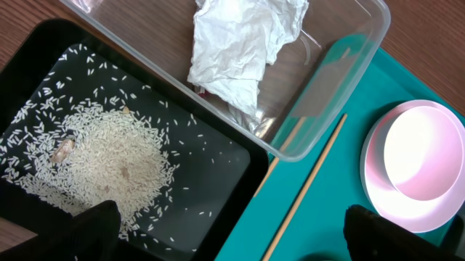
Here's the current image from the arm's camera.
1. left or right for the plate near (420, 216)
Right.
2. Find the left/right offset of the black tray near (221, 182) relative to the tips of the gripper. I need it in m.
Left 0.015 m.
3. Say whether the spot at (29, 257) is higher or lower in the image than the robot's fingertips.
Lower.
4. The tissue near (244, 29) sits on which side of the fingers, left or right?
Right.
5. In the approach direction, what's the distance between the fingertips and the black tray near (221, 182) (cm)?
16.2 cm.
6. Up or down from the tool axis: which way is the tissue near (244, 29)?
Up.
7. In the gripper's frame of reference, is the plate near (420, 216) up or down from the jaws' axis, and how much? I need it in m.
Down 0.191 m.
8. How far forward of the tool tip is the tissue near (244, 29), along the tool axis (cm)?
20.1 cm.
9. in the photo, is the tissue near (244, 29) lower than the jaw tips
No.
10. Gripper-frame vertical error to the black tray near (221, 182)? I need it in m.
Down 0.113 m.
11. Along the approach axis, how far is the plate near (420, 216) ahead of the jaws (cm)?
18.2 cm.
